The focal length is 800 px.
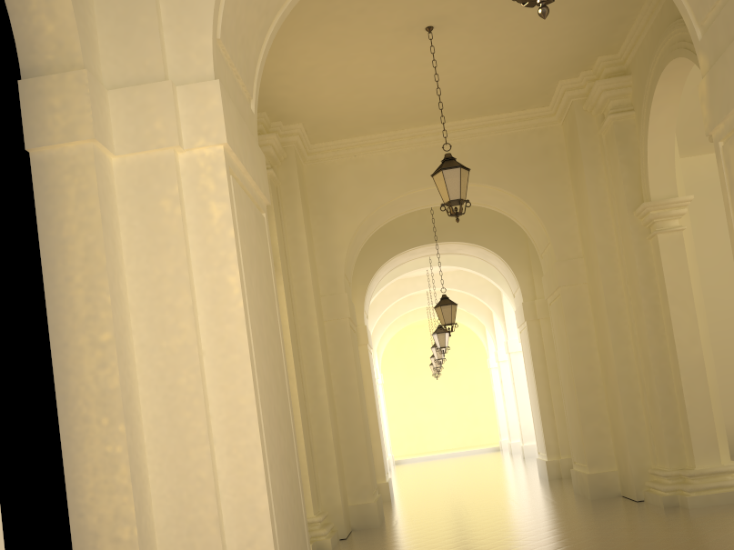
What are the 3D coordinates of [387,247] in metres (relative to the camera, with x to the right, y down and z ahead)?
(0.48, -0.60, 18.41)

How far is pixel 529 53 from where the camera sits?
1175cm

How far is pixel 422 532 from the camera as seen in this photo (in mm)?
11598

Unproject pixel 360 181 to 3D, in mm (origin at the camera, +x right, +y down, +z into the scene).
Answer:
(-110, -1591, 14035)

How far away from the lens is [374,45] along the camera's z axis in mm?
10858

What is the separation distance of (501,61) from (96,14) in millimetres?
7568

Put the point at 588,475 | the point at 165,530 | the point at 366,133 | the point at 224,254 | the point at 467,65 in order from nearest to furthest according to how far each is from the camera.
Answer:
the point at 165,530
the point at 224,254
the point at 467,65
the point at 588,475
the point at 366,133

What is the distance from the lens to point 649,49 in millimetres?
11081

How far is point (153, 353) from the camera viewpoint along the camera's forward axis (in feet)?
16.3

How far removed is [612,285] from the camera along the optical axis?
40.7ft

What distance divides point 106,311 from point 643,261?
29.2 feet

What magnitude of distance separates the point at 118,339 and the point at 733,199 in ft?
15.1

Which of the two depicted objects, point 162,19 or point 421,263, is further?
point 421,263

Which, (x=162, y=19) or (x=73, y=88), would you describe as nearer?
(x=73, y=88)

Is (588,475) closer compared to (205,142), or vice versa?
(205,142)

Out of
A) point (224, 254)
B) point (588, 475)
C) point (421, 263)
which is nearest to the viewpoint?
point (224, 254)

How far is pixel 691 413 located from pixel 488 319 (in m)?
19.9

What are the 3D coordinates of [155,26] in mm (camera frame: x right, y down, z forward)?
(-1362, -1580, 5354)

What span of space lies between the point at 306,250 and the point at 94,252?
319 inches

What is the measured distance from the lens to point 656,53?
1058cm

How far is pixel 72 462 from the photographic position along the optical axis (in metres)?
4.57

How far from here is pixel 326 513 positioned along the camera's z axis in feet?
38.6

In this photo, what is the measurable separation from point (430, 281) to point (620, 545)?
19.1 meters
